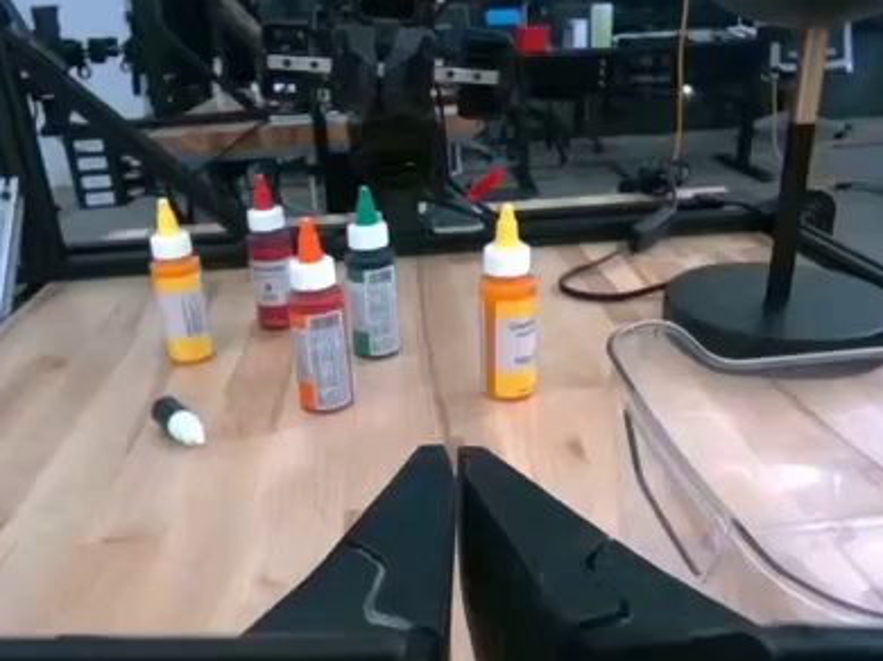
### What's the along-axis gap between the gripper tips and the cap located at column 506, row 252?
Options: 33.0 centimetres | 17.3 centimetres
33.0 centimetres

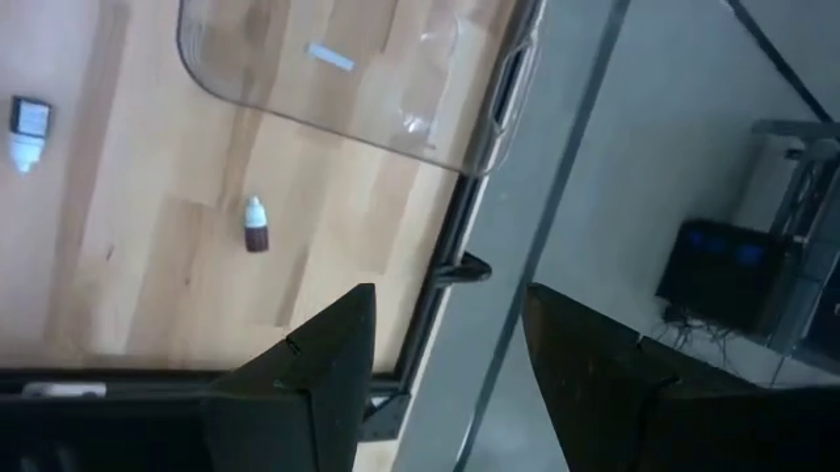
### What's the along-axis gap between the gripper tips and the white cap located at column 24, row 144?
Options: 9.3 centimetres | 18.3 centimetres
18.3 centimetres

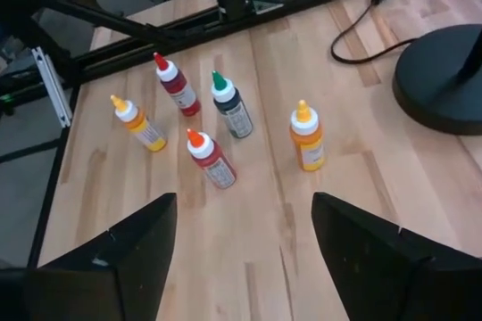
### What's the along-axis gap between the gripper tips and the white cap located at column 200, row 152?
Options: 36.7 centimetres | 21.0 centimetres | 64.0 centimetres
21.0 centimetres

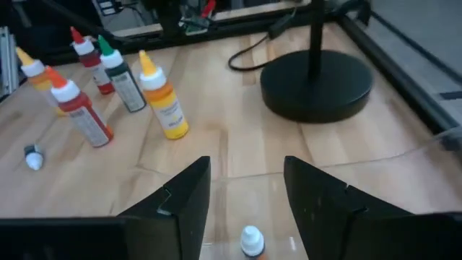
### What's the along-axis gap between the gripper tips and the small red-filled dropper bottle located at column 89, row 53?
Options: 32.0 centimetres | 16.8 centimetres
32.0 centimetres

